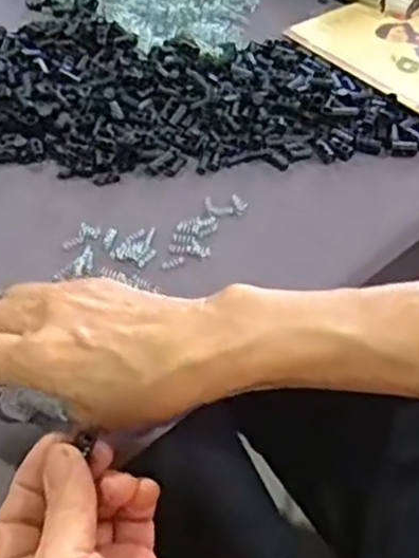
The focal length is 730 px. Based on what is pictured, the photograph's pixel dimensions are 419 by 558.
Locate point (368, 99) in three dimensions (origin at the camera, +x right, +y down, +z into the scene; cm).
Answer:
(11.8, -13.3, 52.4)

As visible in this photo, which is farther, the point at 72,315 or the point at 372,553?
the point at 372,553

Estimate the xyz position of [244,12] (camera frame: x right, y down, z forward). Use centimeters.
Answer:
(3.2, -24.1, 63.8)

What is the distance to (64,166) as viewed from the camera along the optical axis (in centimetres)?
50.9

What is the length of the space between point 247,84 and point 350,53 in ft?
0.32

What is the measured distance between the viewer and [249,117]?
517 mm

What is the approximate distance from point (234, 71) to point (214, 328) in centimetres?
29.7

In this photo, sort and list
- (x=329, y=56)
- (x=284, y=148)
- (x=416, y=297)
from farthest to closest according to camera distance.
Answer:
1. (x=329, y=56)
2. (x=284, y=148)
3. (x=416, y=297)

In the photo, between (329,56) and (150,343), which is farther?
(329,56)

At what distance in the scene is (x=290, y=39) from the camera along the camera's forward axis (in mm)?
591

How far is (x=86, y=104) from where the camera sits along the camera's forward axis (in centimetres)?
53.5

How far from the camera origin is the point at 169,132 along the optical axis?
0.52m

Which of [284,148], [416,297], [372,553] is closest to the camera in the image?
[416,297]

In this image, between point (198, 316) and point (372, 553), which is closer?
point (198, 316)

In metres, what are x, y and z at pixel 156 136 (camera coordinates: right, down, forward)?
(-0.037, -0.101, 0.514)

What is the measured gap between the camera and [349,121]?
0.51 metres

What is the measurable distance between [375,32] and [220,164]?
0.20m

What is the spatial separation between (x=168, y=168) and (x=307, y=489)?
22.9 cm

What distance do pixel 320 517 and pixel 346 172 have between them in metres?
0.23

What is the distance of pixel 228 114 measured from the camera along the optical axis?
51.9 cm

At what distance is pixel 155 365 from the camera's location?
32.5 centimetres

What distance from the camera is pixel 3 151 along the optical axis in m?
0.52

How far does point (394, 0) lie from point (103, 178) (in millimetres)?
315
